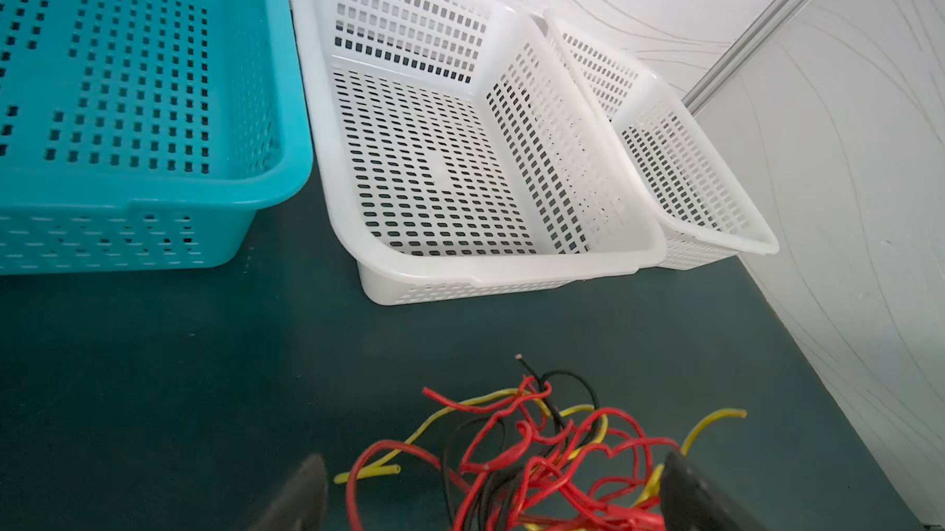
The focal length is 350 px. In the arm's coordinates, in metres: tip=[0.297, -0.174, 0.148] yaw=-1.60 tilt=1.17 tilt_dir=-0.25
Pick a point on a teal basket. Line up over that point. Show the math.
Teal basket: at (153, 123)
Where the gripper would land: (370, 522)
Error right in the picture ≈ -0.193 m
Error up in the picture ≈ 0.214 m
Picture right, in the arm's axes = (cos(yaw), sin(yaw)) = (cos(-1.60), sin(-1.60)) = (-0.029, -1.000)
Picture up, in the arm's axes = (-sin(yaw), cos(yaw)) = (1.000, -0.029)
Move = error right × picture right + error up × picture up = -0.193 × (-0.029, -1.000) + 0.214 × (1.000, -0.029) = (0.220, 0.187) m
Target = tip + move = (0.297, -0.174) + (0.220, 0.187) = (0.517, 0.013) m
Distance to move = √(0.220² + 0.187²) = 0.289 m
Lined up to begin with (within 0.02 m)? 0.289 ≥ 0.02, so no
